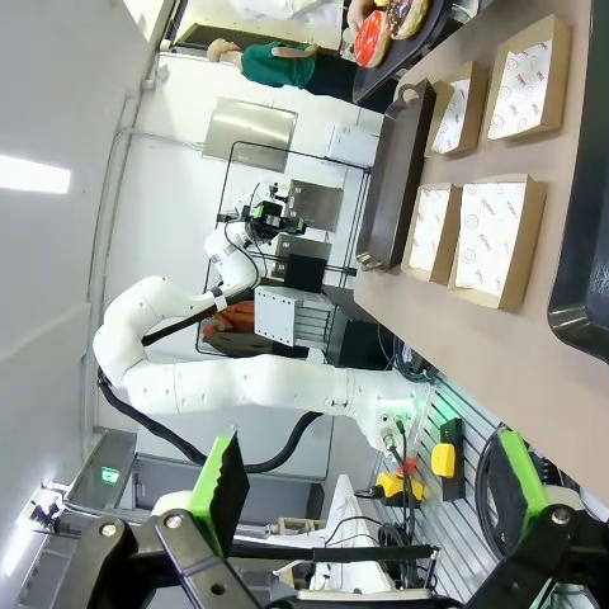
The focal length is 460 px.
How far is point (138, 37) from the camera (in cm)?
328.1
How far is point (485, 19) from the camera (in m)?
0.626
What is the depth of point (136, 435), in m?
4.285
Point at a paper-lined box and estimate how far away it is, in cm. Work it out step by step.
Pixel: (429, 250)
Edges: (423, 279), (445, 184)
Size in pixels = √((445 − 423)² + (279 − 184)²) = 98 px
Physical size ≈ 14.9 cm
Depth = focal length × physical size / size in pixels = 460 × 14.9 / 98 = 69.9 cm
